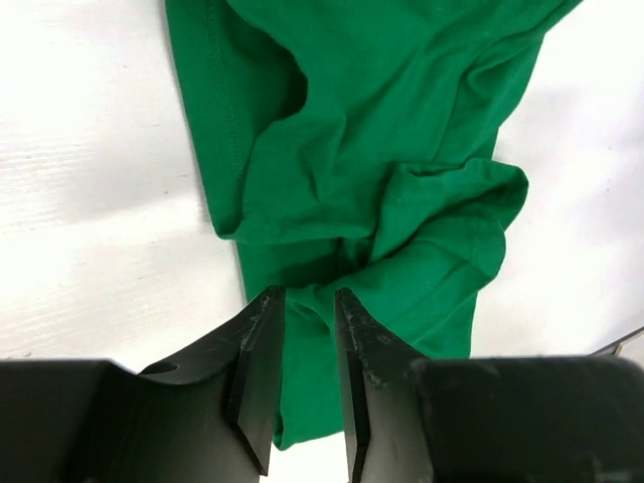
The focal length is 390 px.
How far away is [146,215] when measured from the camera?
0.183 m

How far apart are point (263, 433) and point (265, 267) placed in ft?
0.398

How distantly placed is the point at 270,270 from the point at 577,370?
19.3 cm

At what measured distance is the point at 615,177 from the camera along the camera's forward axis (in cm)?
35.1

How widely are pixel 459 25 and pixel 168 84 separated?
0.457 feet

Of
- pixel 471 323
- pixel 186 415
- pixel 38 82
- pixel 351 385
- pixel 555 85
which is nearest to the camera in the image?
pixel 186 415

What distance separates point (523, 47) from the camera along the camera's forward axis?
7.85 inches

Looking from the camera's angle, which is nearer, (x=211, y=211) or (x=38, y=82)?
(x=38, y=82)

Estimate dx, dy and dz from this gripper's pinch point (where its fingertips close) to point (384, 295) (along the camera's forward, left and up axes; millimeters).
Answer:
(63, -38, -10)

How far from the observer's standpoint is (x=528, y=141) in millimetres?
279

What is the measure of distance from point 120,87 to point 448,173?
0.159 metres

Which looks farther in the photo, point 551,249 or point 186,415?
point 551,249

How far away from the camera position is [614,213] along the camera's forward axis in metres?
0.379

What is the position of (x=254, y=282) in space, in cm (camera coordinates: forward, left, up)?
(21.9, 3.9, -1.9)

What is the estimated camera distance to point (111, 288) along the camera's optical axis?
190 millimetres

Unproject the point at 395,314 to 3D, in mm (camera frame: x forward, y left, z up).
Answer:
(217, -39, -37)

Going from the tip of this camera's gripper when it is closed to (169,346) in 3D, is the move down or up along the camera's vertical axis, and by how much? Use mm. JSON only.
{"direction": "down", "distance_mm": 39}

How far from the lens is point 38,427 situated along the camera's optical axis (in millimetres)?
31

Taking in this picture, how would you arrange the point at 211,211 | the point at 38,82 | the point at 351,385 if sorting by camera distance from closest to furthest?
the point at 351,385 < the point at 38,82 < the point at 211,211

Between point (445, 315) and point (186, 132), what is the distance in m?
0.174

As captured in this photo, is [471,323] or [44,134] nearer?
[44,134]

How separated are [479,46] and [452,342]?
0.208 m

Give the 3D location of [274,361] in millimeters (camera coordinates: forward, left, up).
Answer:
(123, 16, -36)

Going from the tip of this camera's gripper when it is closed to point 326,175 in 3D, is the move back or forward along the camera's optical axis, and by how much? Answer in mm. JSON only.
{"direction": "forward", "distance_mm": 45}

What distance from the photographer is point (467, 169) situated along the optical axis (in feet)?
0.743

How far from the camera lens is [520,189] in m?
0.252

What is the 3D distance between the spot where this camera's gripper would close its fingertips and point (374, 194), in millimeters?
79
